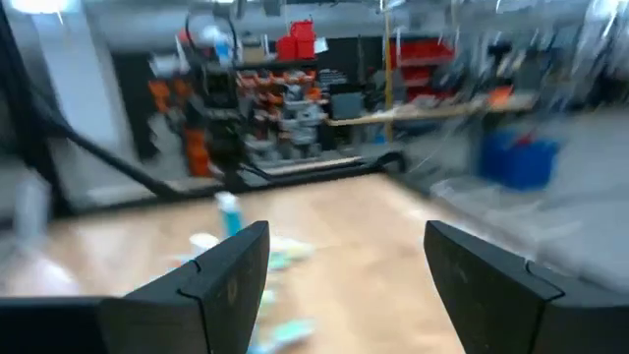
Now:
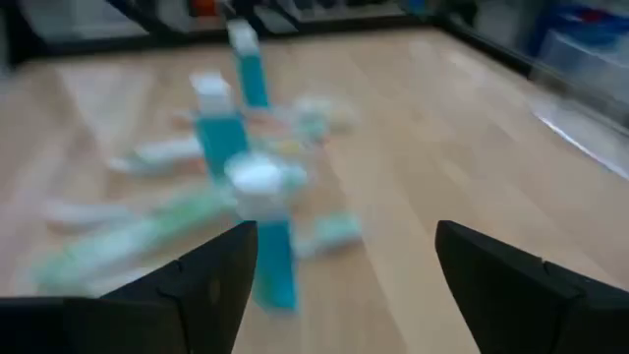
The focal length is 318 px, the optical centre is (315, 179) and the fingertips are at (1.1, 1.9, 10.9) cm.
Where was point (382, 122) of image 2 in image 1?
[330, 253]
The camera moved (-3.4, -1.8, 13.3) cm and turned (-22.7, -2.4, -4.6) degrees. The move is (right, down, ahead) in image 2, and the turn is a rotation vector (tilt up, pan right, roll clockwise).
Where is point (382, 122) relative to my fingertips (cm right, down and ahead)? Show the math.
Same point in image 1: (330, 253)
Lens distortion: small
With the camera's turn undone = (330, 253) rotated by (22.7, 2.4, 4.6) degrees = (342, 127)
Shift in x = 342 - 382 = -40 px
Pixels from centre = 342 - 315 = 27 px
Depth = (focal length * move right - pixels from centre * move ahead) / shift = (318 * (-3.4) - 27 * 13.3) / (-40) = (-1081.2 - 359.1) / (-40) = -1440.3 / (-40) = 36.0 cm
Right of the camera = (x - centre x) * depth / focal length = (382 - 315) * 36.0 / 318 = 7.6 cm
Down from the camera = (y - centre y) * depth / focal length = (122 - 179) * 36.0 / 318 = -6.5 cm
Offset = (right, down, depth) - fingertips = (7.6, -6.5, 36.0) - (1.1, 1.9, 10.9) = (6.5, -8.4, 25.1) cm
Is that point where the fingertips would close? no
